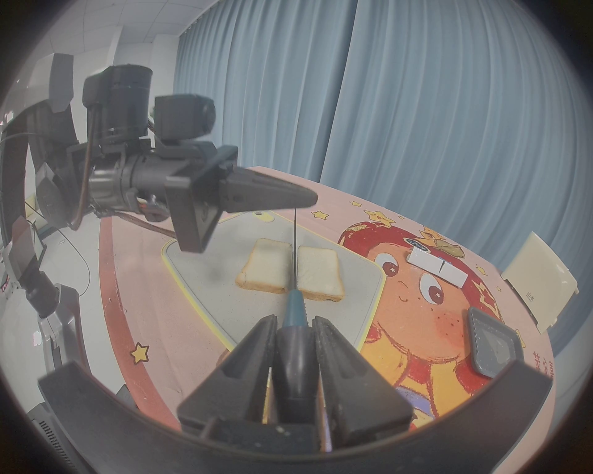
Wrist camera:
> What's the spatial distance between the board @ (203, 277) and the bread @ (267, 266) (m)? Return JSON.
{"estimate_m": 0.072}
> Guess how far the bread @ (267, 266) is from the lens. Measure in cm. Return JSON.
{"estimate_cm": 17.1}
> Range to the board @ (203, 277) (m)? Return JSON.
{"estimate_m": 0.158}
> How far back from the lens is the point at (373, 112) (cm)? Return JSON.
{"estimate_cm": 68.2}
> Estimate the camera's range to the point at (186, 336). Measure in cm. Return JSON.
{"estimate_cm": 10.7}
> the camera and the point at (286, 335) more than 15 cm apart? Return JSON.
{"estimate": false}
